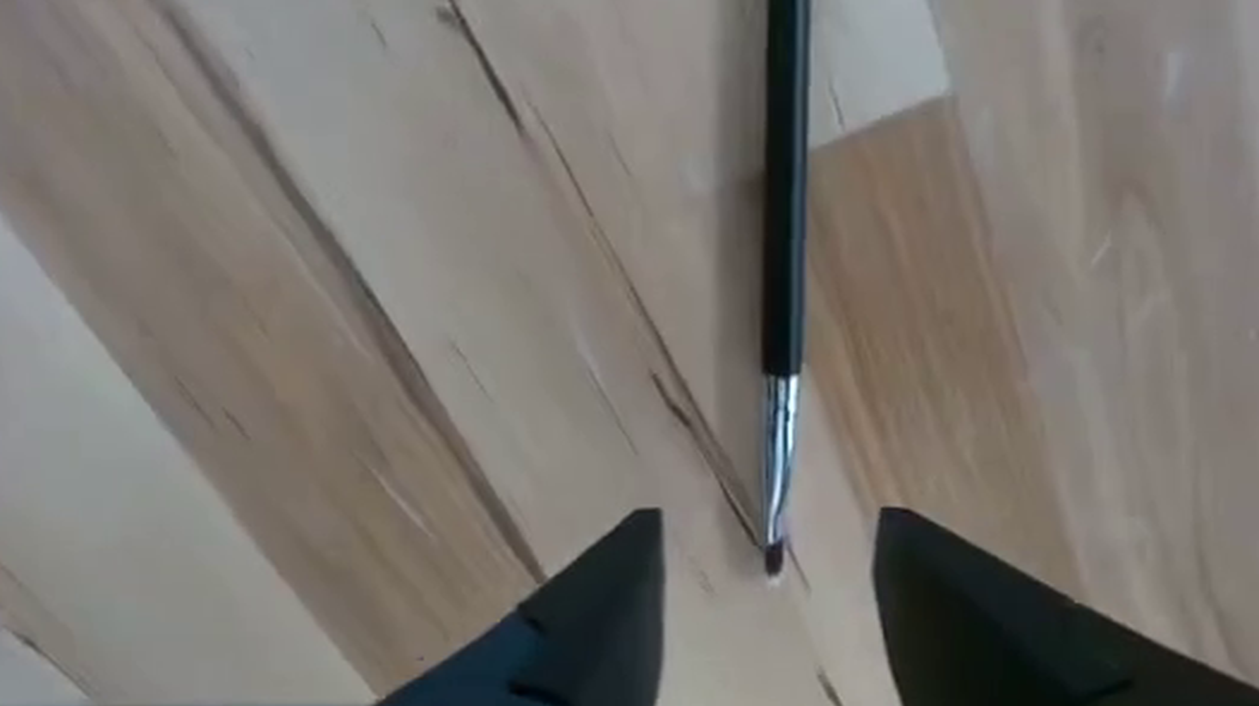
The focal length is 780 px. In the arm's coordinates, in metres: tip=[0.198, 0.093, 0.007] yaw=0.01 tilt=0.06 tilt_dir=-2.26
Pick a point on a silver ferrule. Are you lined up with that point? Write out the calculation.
Silver ferrule: at (779, 386)
Going straight down, the gripper lands at: (776, 463)
Offset right in the image ≈ -0.001 m
Offset up in the image ≈ 0.014 m
Image right, in the arm's axes = (cos(yaw), sin(yaw)) = (cos(0.01), sin(0.01)) = (1.000, 0.010)
Image up, in the arm's axes = (-sin(yaw), cos(yaw)) = (-0.010, 1.000)
Move = offset right × image right + offset up × image up = -0.001 × (1.000, 0.010) + 0.014 × (-0.010, 1.000) = (-0.001, 0.014) m
Goal = tip + move = (0.198, 0.093) + (-0.001, 0.014) = (0.197, 0.107) m
Length of the move = √((-0.001)² + 0.014²) = 0.014 m
Lined up (within 0.02 m)? 0.014 < 0.02, so yes
